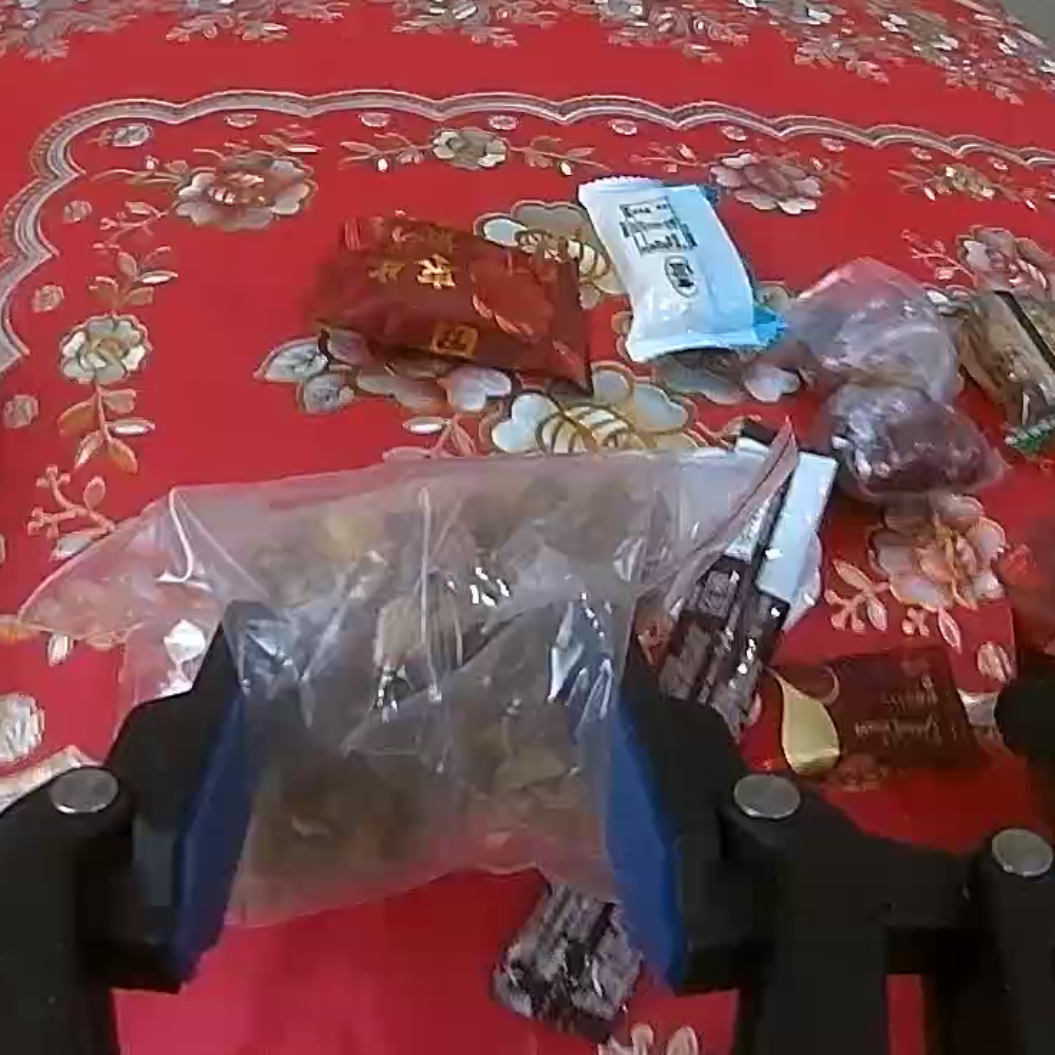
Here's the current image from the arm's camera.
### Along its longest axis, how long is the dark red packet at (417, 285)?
about 7.8 centimeters

